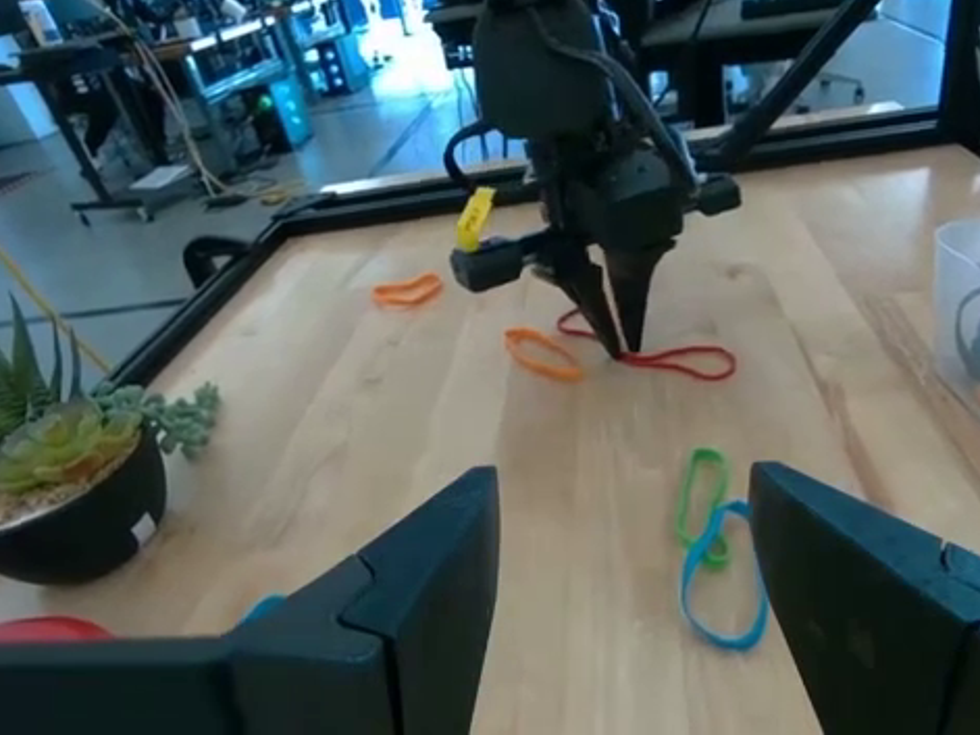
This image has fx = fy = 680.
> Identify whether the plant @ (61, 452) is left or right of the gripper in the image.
left
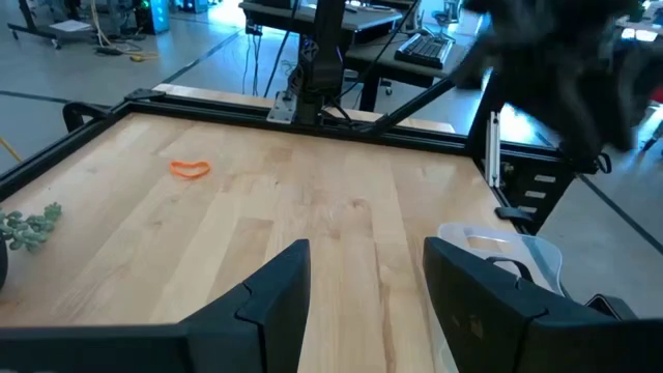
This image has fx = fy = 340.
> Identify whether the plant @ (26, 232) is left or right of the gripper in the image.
left
